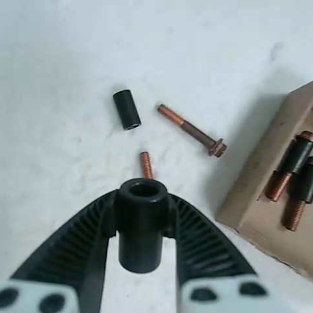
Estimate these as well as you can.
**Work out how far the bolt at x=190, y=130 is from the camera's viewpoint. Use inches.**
10.8 inches

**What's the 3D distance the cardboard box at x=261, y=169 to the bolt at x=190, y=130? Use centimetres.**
7.1 centimetres

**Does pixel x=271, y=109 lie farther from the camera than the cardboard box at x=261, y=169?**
yes

